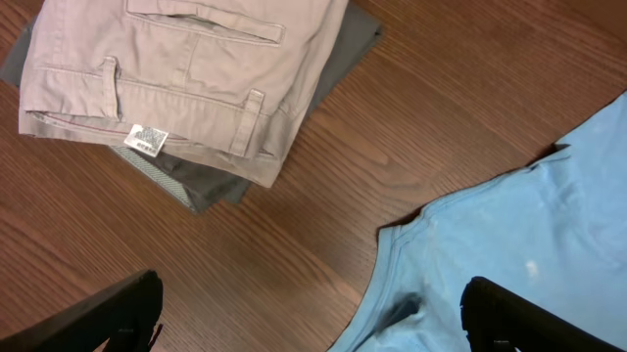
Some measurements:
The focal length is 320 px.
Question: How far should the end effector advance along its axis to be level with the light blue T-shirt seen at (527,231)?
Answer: 18 cm ahead.

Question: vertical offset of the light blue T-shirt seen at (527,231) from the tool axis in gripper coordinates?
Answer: You'd move 11 cm down.

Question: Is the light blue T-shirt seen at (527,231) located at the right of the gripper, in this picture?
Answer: Yes.

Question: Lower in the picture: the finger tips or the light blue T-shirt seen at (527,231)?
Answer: In the picture, the finger tips appear lower than the light blue T-shirt seen at (527,231).

